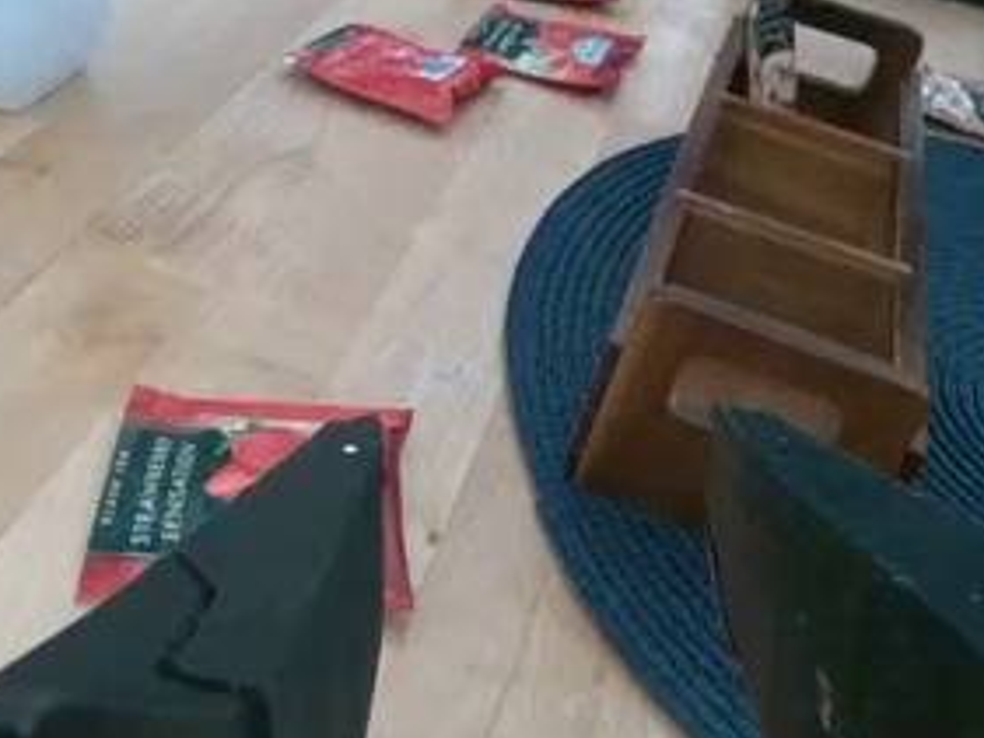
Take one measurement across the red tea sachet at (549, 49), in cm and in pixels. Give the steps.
True size: about 7.3 cm
Endpoints: (469, 32), (626, 66)
Size in pixels = sqrt((626 - 469)^2 + (66 - 32)^2) = 161 px
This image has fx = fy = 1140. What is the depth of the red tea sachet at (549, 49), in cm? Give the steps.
Distance = focal length * true size / size in pixels = 1140 * 7.3 / 161 = 51.7 cm
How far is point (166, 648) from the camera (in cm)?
6.2
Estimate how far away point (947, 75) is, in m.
0.59
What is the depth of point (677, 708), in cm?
25.5
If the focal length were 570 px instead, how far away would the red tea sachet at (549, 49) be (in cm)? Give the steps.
Distance = focal length * true size / size in pixels = 570 * 7.3 / 161 = 25.8 cm
